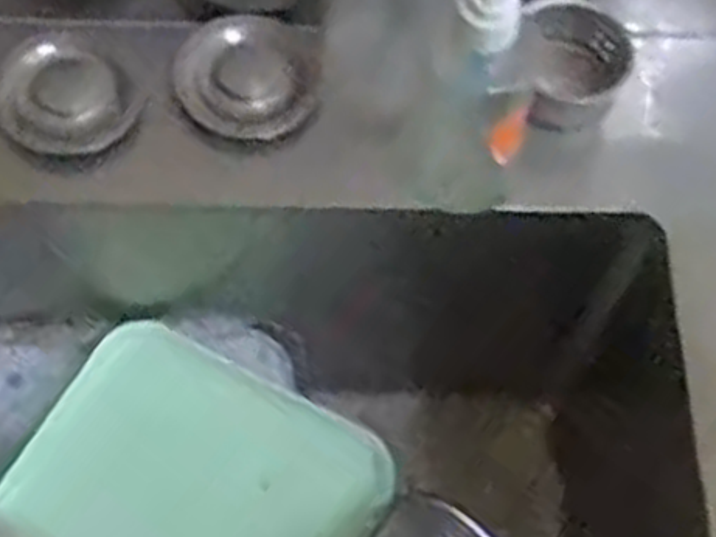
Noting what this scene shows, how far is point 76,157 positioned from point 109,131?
0.080ft

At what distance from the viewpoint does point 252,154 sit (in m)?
0.72

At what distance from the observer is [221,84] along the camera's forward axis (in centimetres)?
72.2

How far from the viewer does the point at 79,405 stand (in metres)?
0.81

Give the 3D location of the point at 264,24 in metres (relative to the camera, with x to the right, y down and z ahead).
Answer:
(-0.056, -0.148, 0.736)

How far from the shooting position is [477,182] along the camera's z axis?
2.261ft

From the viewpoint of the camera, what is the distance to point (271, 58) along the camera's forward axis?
73.0 cm

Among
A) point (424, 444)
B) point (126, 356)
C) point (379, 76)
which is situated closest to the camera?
point (379, 76)

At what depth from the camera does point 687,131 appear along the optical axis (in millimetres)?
739

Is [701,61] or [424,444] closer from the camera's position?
[701,61]

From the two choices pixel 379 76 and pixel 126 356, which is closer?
pixel 379 76

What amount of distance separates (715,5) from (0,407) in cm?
54.1

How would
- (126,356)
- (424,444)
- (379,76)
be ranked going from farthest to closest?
(424,444), (126,356), (379,76)

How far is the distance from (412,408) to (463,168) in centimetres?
33.7

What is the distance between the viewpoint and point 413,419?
3.189 feet

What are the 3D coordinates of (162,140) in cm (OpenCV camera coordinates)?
(-11.6, -7.6, 71.9)

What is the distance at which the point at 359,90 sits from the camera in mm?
708

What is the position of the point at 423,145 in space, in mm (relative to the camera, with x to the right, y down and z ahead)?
(37, -71, 695)

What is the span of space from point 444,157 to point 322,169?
7.7 centimetres

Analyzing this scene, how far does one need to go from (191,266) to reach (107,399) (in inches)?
4.31

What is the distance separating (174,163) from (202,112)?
0.118ft

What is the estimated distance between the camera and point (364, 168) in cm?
71.1
